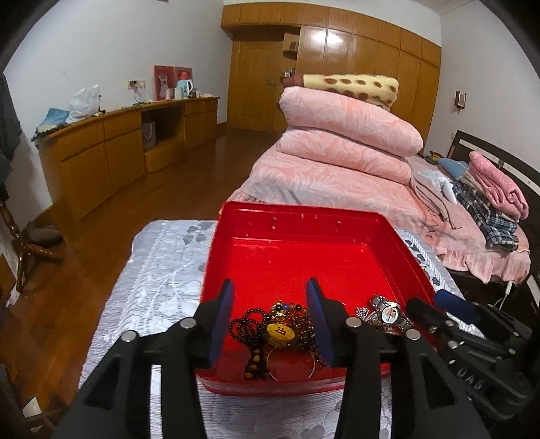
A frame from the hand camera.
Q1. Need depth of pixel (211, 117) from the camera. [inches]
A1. approx. 90.8 inches

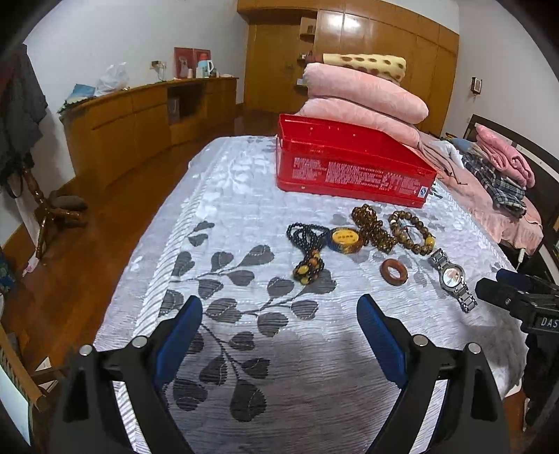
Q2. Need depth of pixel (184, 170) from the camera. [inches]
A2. approx. 53.6 inches

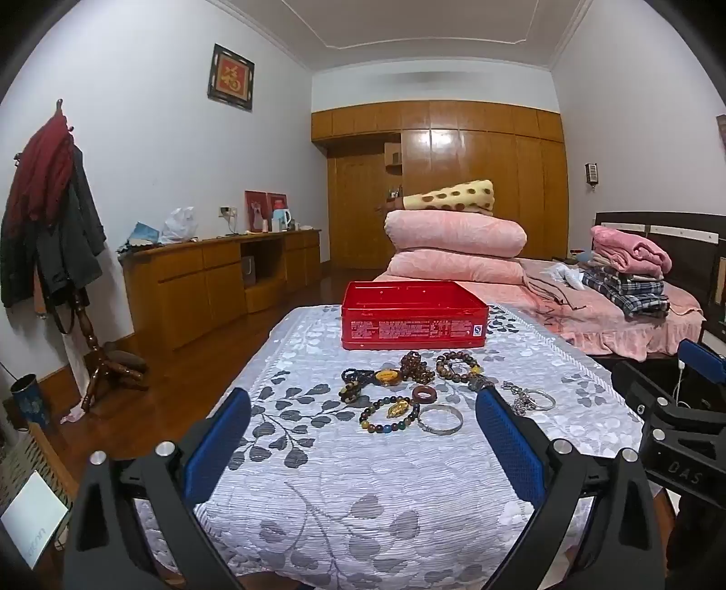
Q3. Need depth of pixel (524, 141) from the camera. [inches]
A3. approx. 108.3 inches

